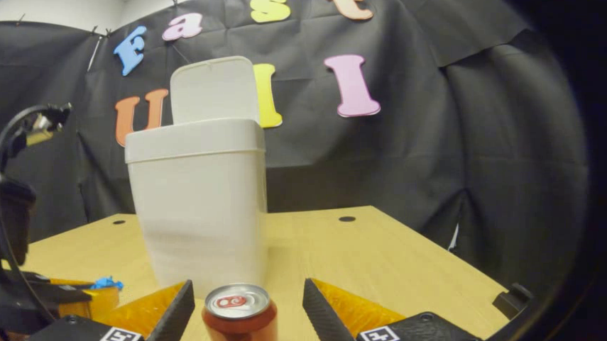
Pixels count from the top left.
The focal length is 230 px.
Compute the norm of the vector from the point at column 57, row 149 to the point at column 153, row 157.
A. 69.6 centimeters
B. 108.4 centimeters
B. 108.4 centimeters
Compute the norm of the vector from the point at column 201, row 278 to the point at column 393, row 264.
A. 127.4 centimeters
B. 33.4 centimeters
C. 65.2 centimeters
B. 33.4 centimeters
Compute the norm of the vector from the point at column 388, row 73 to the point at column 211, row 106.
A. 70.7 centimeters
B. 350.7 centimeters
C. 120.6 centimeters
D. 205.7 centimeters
A. 70.7 centimeters
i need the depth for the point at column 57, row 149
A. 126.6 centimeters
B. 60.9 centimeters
B. 60.9 centimeters
